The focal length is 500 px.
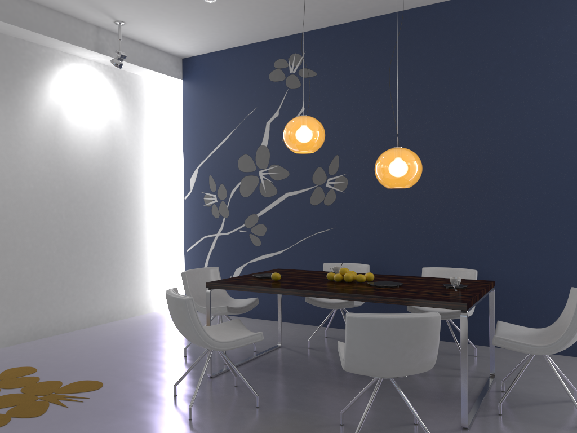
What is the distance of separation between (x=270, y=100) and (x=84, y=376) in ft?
12.3

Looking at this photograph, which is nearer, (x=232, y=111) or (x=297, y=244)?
(x=297, y=244)

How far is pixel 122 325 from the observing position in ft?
19.9

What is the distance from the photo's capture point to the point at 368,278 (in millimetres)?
3975

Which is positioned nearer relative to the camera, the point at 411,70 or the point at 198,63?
the point at 411,70

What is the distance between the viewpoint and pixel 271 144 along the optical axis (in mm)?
6210

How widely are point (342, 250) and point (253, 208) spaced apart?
1330 millimetres

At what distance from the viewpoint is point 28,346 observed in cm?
513

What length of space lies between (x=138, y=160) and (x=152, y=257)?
4.35 ft

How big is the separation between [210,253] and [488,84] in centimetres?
395

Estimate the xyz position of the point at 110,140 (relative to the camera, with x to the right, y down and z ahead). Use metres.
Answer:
(-2.23, -0.95, 6.24)

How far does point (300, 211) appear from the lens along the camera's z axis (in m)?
6.02

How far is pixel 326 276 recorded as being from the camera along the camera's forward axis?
4382 mm

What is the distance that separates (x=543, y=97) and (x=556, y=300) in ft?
6.23

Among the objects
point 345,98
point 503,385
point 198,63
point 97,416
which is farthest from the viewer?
point 198,63

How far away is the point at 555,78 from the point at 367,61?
1903mm

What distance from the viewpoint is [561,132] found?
461cm

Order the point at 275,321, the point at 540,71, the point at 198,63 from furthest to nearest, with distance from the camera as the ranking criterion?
the point at 198,63 > the point at 275,321 > the point at 540,71

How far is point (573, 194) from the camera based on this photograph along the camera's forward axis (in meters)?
4.57

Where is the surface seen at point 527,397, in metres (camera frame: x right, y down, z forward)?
(1.72, 1.30, 3.60)

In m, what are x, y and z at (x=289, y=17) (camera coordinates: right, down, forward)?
(0.02, -2.20, 5.51)

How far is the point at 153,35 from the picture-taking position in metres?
6.02
